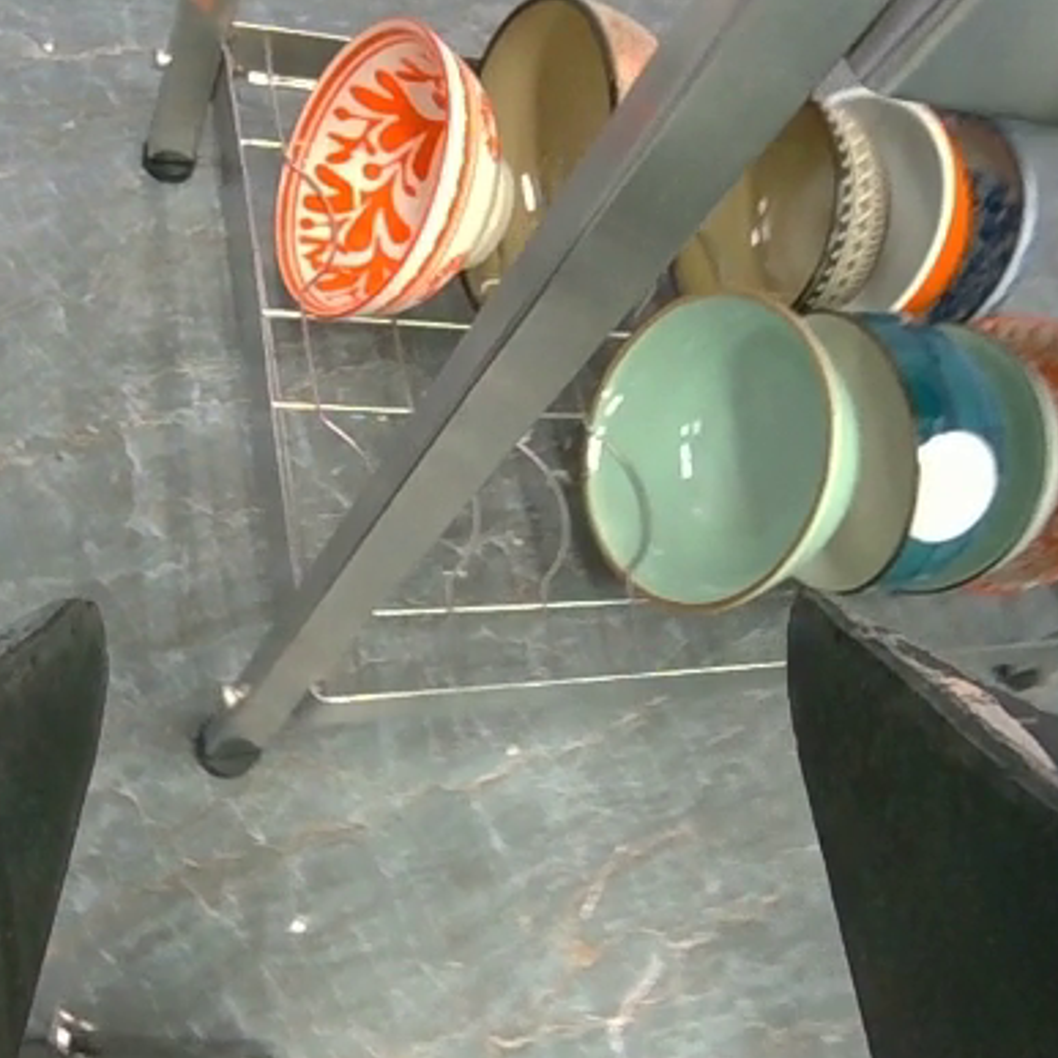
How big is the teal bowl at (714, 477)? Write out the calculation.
True span ≈ 11.8 cm
Edges: (719, 296), (719, 608)
Span in pixels = 608 − 296 = 312 px
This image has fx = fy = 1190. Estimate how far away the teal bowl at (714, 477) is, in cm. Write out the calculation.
Distance from the camera = focal length × true span / span in pixels = 1190 × 11.8 / 312 = 45.0 cm
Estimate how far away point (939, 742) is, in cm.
10.1
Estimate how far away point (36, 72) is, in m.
0.52
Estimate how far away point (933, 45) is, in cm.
16.8
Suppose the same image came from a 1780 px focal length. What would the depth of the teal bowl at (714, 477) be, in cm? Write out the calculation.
Distance from the camera = focal length × true span / span in pixels = 1780 × 11.8 / 312 = 67.3 cm
